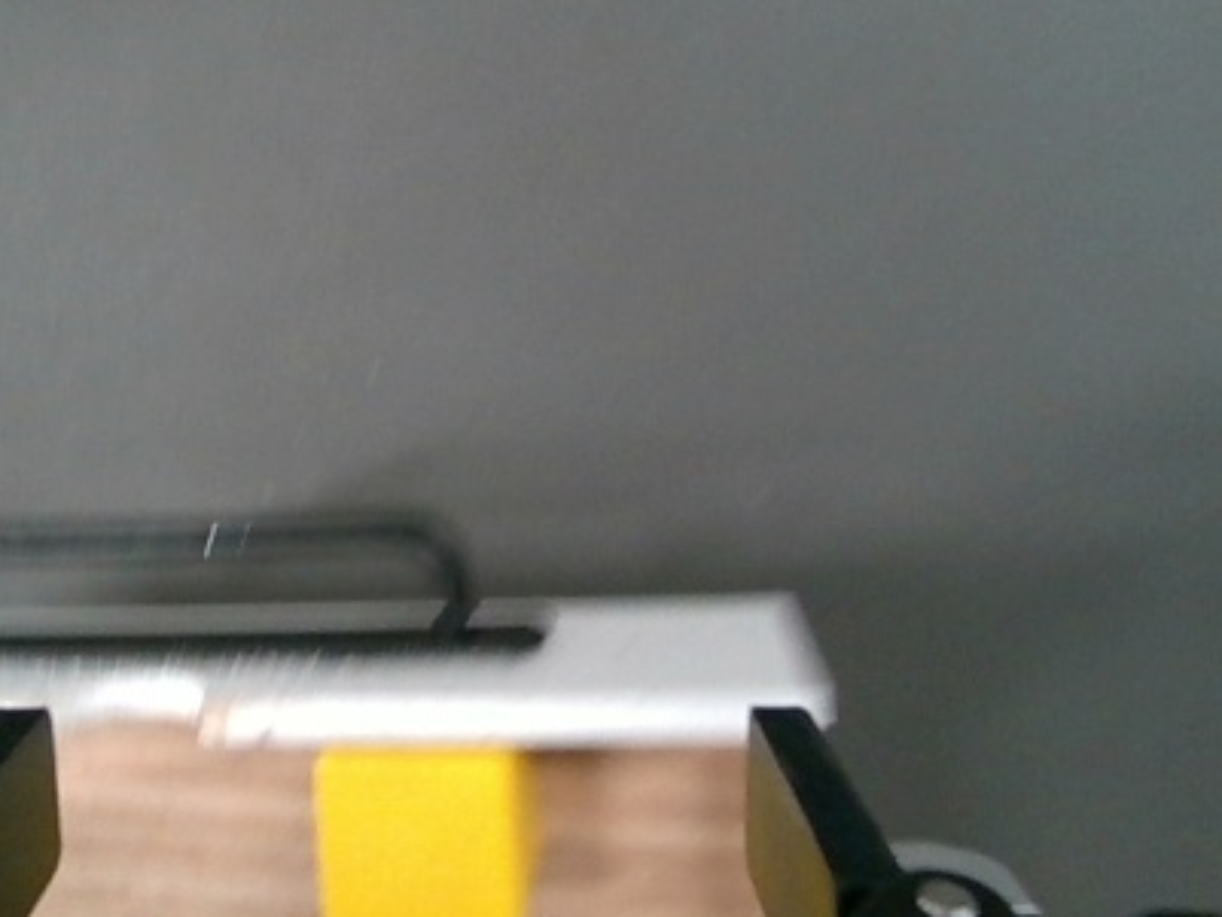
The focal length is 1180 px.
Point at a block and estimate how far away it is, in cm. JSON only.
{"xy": [388, 836], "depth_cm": 29.5}
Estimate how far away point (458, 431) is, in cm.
44.0
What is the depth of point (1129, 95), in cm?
40.3
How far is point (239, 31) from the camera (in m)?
0.442
